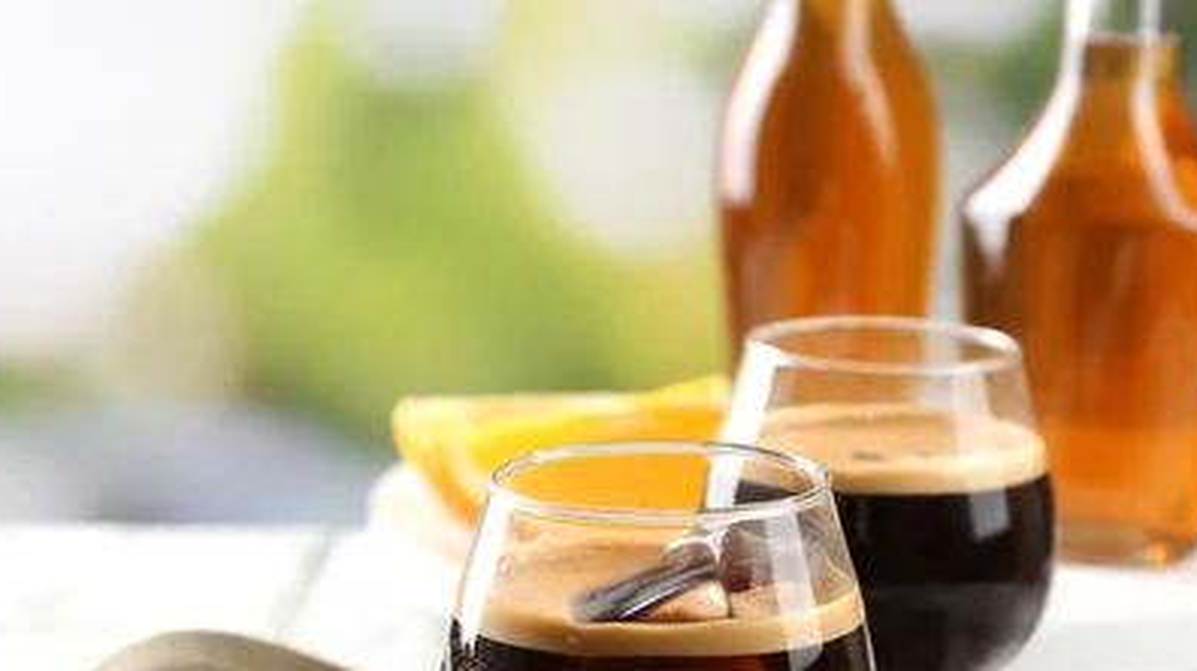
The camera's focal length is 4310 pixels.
[INFO] the orange slice located at 551,424 span: 8 cm
[INFO] far object the orange slice located at 551,424 vs the second snifter glass located at 917,518: the orange slice
[INFO] camera-to-white serving tray distance: 104 cm
